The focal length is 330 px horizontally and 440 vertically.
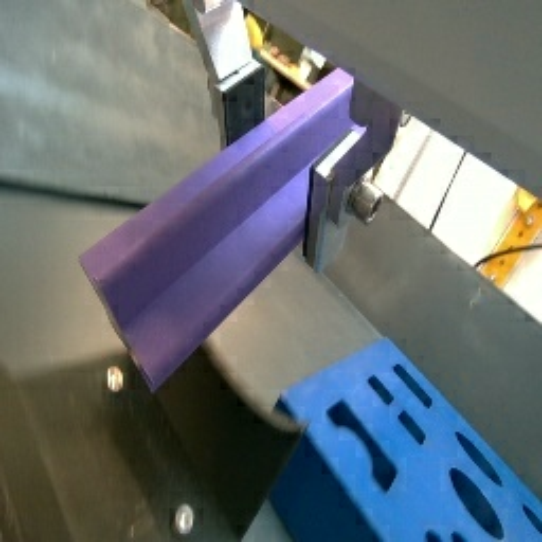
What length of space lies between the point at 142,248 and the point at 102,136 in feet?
1.00

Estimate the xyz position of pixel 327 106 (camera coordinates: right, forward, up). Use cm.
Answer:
(2.8, 14.8, 5.5)

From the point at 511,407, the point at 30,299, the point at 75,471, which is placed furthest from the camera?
the point at 511,407

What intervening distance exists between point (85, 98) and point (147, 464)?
300mm

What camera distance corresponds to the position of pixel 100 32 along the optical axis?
1.217ft

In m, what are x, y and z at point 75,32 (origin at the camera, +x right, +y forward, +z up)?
(-0.201, 0.346, 0.189)

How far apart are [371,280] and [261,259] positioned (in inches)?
18.56

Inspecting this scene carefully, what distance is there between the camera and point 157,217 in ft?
0.36

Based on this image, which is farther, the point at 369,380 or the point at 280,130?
the point at 369,380

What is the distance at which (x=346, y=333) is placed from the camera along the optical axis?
471 mm

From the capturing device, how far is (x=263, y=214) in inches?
5.26

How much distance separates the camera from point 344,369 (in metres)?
0.28

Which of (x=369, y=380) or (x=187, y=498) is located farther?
(x=369, y=380)

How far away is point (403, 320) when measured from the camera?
0.53m

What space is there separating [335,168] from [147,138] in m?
0.36

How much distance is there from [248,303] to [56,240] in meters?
0.19

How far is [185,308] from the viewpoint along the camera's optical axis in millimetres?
115

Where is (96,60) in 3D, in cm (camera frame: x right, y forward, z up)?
(-18.6, 36.1, 17.4)

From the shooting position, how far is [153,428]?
0.20m

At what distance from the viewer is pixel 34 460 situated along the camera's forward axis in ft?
0.48

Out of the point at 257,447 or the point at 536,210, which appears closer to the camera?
the point at 257,447

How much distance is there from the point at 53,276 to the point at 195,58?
1.174 ft

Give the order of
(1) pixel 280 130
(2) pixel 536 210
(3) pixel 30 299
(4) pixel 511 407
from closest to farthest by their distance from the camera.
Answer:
(1) pixel 280 130, (3) pixel 30 299, (4) pixel 511 407, (2) pixel 536 210
